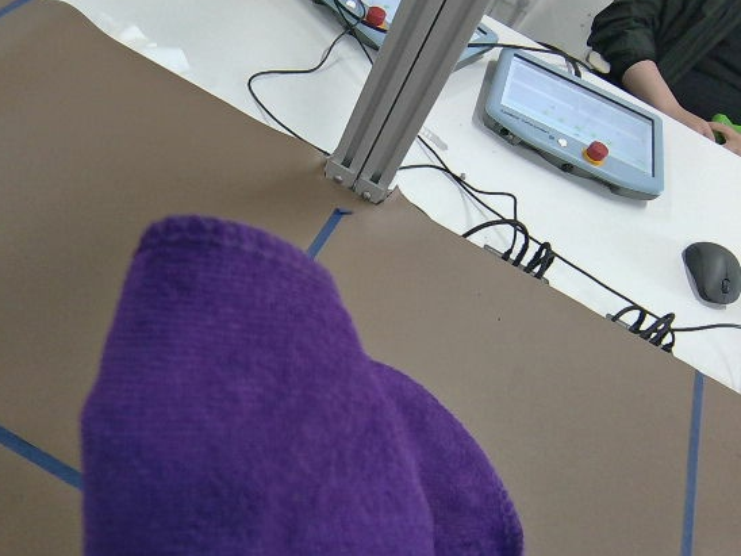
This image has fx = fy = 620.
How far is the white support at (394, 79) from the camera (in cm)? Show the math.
Actual span ≈ 6.0 cm
Edge pixels: (372, 68), (435, 101)
Apparent span = √((435 − 372)² + (101 − 68)²) = 71 px
Distance = focal length × actual span / apparent span = 620 × 6.0 / 71 = 52.4 cm
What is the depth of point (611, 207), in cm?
93.3
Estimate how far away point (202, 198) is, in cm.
57.4
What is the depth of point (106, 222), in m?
0.529
